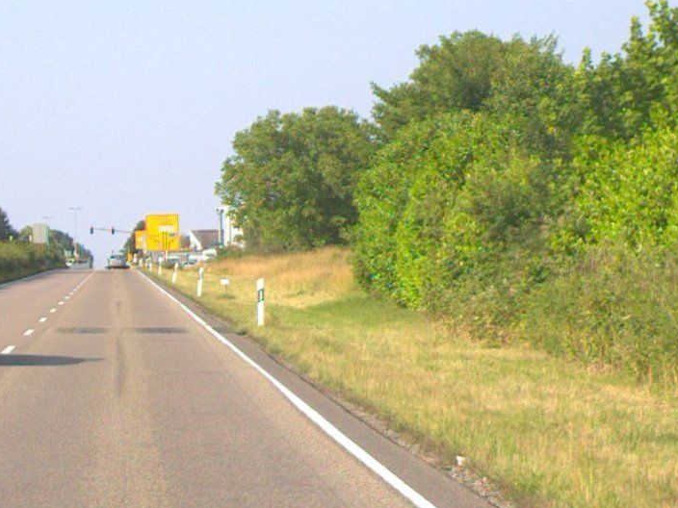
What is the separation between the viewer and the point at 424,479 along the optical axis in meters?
22.6

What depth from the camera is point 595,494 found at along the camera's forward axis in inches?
808

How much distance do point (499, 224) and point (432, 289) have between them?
9.76 m

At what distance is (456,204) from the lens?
7283 cm

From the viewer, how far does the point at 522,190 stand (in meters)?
67.2

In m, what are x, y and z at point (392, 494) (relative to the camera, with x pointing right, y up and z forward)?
(0.34, -1.53, 21.26)

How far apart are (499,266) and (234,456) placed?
3854 cm

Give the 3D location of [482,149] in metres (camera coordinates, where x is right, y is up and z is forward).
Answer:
(3.16, 2.30, 73.31)

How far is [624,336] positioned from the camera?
46.8m

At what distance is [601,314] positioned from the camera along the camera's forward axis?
158 ft

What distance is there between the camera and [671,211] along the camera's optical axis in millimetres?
56112

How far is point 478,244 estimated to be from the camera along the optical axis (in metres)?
69.5

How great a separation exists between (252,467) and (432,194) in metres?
56.7

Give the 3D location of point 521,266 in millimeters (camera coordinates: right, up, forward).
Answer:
(3383, -221, 61588)

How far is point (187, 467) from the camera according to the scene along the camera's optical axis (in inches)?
929

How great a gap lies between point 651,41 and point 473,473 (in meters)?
37.0
